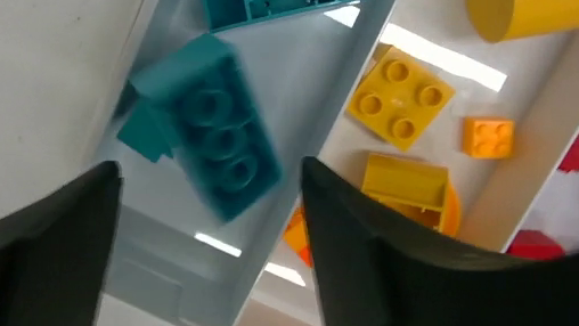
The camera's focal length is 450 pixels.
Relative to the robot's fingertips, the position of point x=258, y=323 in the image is lower.
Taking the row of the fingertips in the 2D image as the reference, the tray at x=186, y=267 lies below it.
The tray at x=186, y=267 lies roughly 87 mm from the fingertips.
